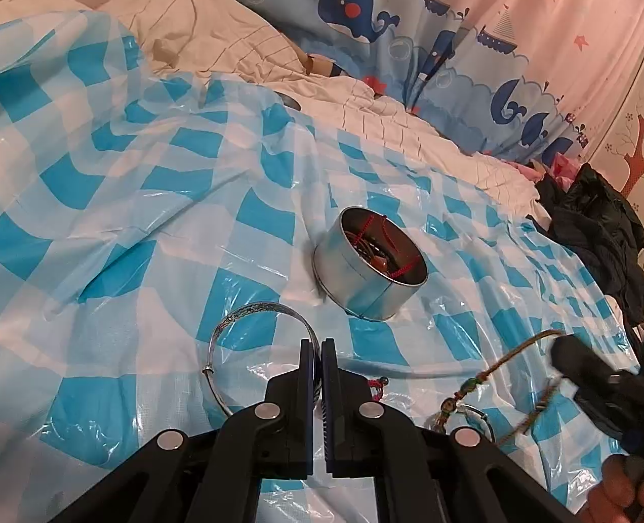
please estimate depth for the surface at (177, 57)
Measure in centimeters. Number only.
54.3
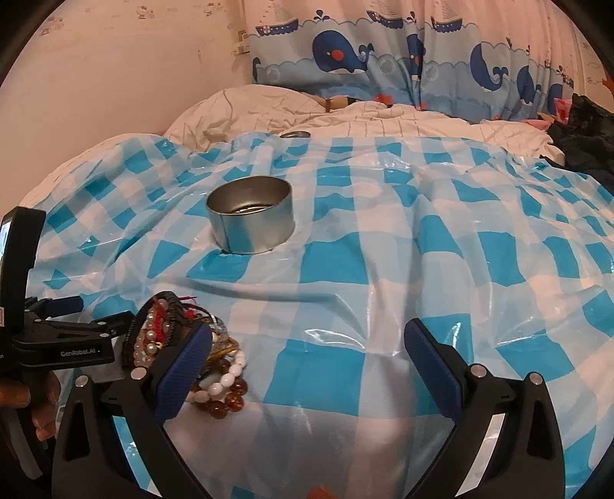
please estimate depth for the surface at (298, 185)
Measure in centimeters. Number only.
36.4
